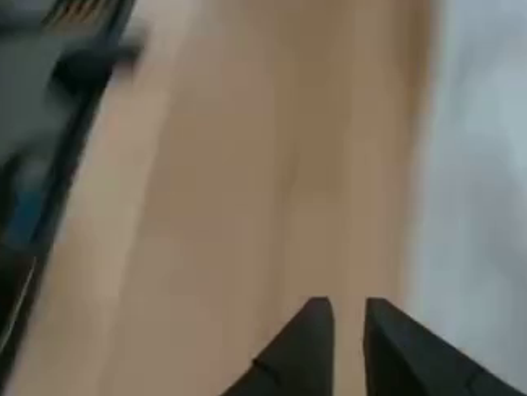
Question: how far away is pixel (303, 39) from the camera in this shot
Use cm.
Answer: 26.7cm.

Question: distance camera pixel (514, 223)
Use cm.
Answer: 17.8cm.

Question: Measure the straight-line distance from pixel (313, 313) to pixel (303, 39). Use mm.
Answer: 200mm.

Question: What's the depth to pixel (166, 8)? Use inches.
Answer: 12.8in.

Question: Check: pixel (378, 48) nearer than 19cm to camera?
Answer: No.

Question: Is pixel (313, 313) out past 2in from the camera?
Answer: Yes.

